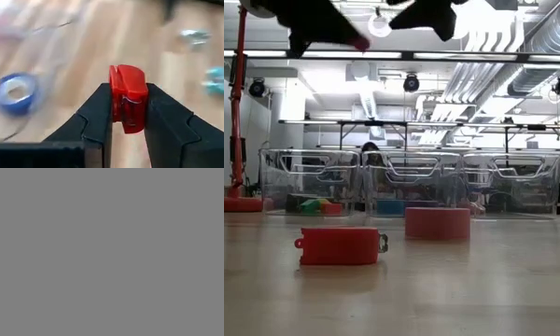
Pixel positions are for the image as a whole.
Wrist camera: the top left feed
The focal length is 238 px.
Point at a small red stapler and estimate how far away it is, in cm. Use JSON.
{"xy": [127, 98], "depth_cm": 9.5}
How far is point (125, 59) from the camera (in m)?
0.457
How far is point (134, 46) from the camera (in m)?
0.482
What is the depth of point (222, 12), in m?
0.596
